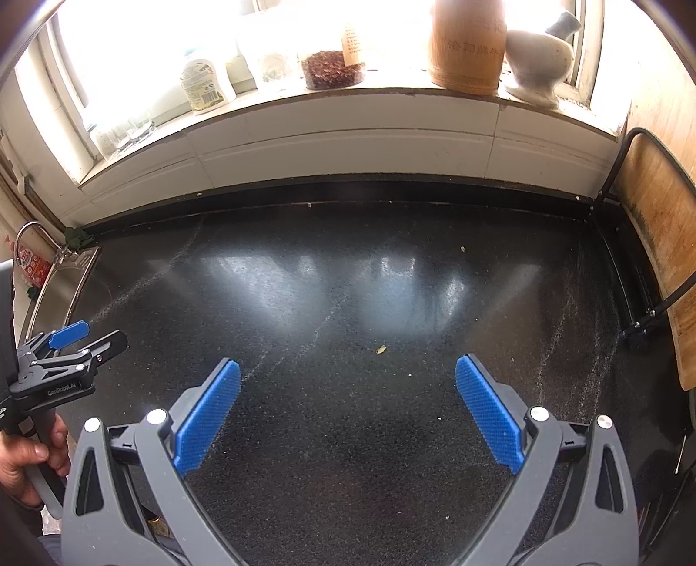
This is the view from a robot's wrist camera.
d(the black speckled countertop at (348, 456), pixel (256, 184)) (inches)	15.9
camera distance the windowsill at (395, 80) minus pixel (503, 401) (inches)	7.2
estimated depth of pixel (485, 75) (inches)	8.0
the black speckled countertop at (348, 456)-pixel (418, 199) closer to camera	black speckled countertop at (348, 456)
